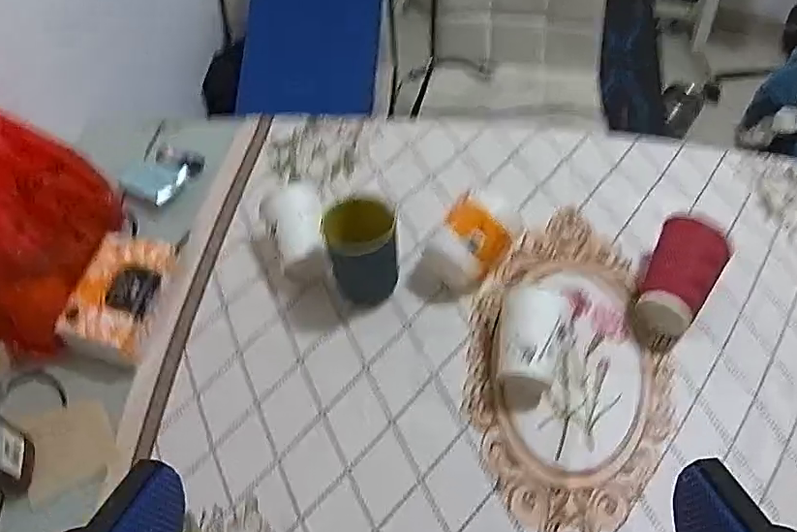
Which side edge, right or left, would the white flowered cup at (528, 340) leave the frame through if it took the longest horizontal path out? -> left
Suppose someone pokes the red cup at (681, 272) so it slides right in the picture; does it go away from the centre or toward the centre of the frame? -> away from the centre
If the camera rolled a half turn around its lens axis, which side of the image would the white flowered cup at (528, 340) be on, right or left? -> left
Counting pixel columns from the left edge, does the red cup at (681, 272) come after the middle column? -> yes
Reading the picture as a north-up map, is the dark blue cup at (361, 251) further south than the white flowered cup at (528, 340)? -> no
